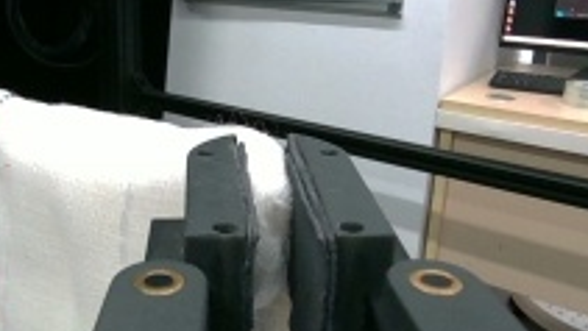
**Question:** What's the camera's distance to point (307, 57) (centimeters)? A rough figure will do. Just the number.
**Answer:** 150

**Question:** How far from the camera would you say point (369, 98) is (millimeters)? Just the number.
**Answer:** 1450

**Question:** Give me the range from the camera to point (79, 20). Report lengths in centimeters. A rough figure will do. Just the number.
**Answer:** 147

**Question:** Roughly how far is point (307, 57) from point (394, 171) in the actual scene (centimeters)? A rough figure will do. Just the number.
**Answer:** 35

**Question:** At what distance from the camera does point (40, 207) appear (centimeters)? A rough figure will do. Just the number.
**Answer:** 16

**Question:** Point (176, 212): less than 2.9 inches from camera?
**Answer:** no

